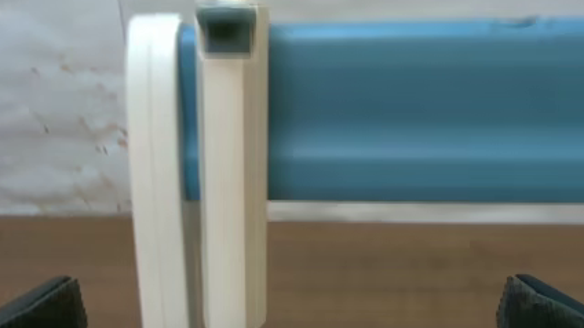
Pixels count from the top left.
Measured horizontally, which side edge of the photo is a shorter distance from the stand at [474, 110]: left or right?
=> right
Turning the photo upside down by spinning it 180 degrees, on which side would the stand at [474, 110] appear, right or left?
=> left
